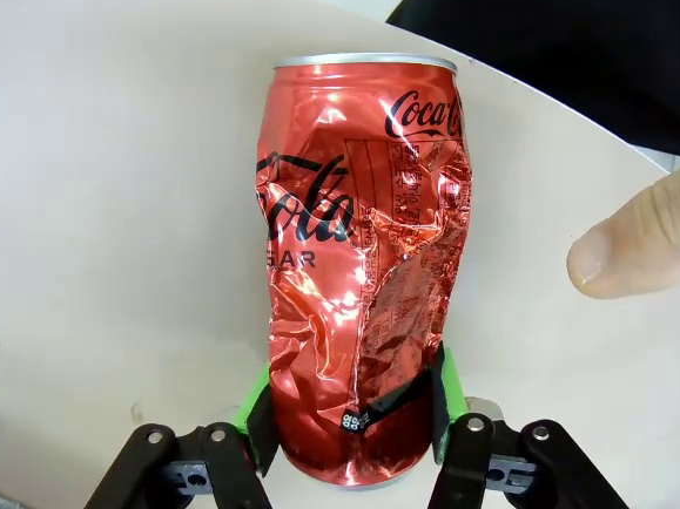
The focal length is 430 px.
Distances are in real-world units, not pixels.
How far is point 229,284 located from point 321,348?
54 millimetres

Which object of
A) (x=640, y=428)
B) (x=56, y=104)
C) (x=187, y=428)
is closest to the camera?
(x=56, y=104)

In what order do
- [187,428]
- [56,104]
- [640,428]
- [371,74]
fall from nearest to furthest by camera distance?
1. [371,74]
2. [56,104]
3. [187,428]
4. [640,428]

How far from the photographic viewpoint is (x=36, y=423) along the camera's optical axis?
0.151 meters

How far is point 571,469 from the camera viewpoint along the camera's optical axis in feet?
0.271

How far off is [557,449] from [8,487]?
26.1 cm

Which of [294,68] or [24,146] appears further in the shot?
[24,146]

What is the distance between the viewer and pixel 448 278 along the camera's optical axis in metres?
0.115

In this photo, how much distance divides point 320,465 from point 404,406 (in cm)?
3.1

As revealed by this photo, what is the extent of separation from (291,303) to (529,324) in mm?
110

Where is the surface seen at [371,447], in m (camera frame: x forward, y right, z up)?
(0.115, 0.009, -0.056)

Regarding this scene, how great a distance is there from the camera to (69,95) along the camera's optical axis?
12.5 cm

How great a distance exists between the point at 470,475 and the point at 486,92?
127mm

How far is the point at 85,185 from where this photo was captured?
133 mm

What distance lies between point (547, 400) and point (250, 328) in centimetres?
14.1

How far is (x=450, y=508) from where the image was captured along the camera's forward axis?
0.074 m

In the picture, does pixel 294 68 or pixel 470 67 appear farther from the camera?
pixel 470 67

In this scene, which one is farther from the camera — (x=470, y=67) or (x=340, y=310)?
(x=470, y=67)

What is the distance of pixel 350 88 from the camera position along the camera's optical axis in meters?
0.092

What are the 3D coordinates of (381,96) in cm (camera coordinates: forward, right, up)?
(9.2, 0.9, 3.6)

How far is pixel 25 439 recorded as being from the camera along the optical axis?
0.153 meters

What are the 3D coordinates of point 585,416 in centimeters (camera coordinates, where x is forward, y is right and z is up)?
(18.5, 12.8, -8.4)

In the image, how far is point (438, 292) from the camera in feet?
0.379
